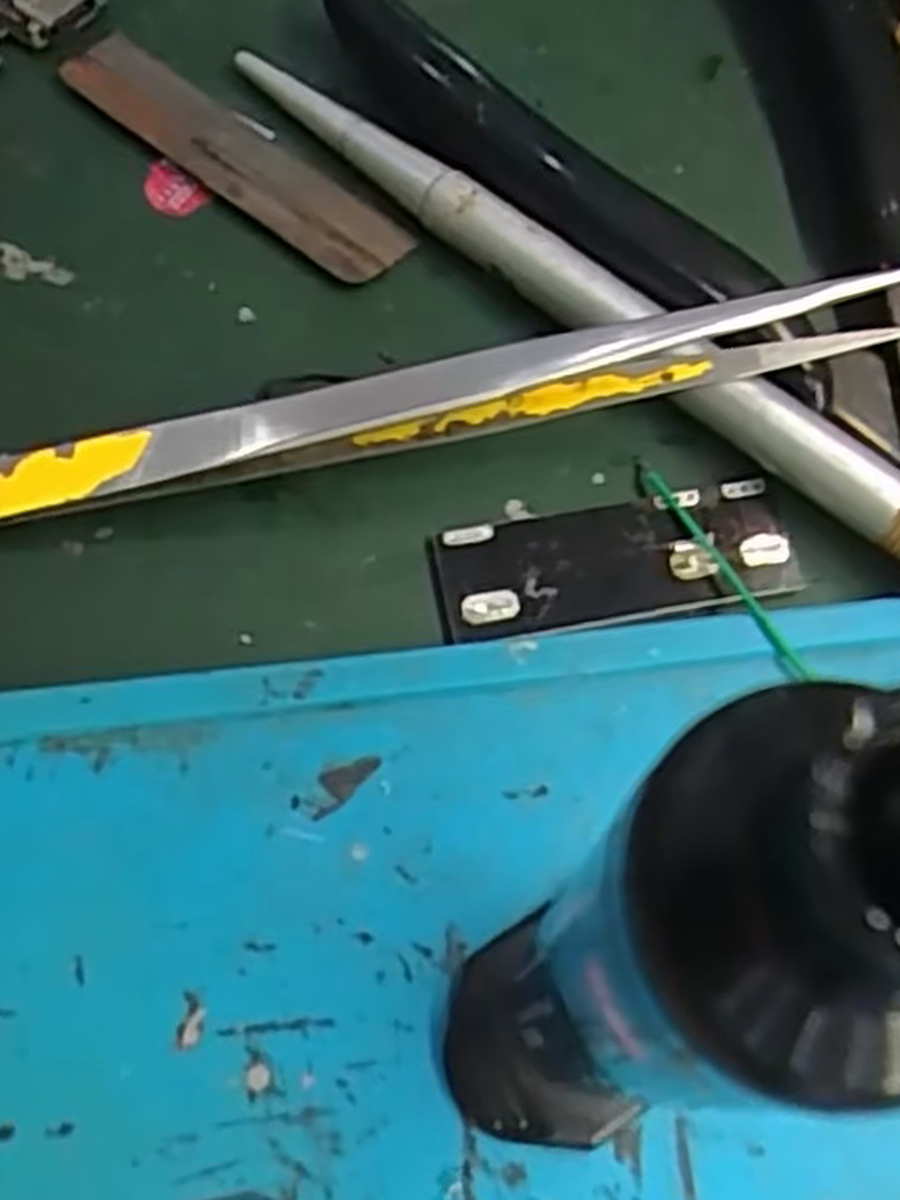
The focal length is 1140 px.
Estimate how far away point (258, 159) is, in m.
0.16
